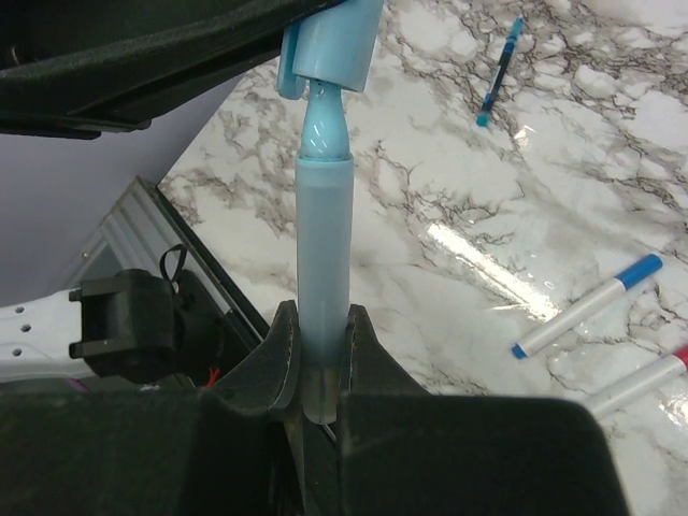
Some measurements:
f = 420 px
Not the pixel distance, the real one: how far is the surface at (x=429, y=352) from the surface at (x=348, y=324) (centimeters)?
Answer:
25.6 cm.
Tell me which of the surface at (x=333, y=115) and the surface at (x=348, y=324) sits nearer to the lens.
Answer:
The surface at (x=333, y=115).
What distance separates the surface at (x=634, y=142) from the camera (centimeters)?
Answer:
33.5 cm.
